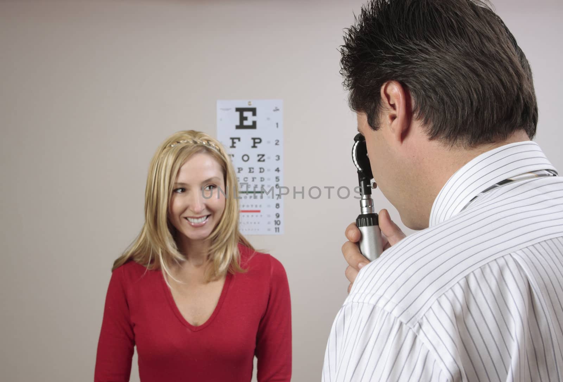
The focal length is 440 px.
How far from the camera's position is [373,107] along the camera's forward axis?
0.65m

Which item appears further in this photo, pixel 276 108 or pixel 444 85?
pixel 276 108

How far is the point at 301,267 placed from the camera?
2619 millimetres

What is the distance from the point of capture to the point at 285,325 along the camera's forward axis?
135 cm

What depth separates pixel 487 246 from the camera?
0.41 meters

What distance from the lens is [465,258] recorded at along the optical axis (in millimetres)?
406

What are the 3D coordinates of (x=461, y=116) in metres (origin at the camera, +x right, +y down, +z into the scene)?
(0.22, -0.09, 0.55)

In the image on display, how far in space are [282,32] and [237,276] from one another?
5.68 feet

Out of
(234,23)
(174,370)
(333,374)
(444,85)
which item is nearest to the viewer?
(333,374)

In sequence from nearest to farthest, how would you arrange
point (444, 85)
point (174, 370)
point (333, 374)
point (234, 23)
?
point (333, 374), point (444, 85), point (174, 370), point (234, 23)

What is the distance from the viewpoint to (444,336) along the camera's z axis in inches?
15.2

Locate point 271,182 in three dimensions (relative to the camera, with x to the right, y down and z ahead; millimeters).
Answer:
(-60, -50, 2646)

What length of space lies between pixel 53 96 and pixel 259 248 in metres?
1.52

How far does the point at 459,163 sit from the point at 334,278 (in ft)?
7.07

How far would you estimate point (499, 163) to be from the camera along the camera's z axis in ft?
1.65

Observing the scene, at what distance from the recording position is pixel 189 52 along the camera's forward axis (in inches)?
103

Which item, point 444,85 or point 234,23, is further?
point 234,23

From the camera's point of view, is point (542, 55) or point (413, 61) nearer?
point (413, 61)

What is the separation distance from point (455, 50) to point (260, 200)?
83.6 inches

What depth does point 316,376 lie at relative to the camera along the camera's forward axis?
2.62 meters

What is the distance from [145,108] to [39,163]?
2.32 ft

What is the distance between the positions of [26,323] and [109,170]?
1.02 m

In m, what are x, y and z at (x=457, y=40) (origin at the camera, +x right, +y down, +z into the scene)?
(0.23, -0.19, 0.57)
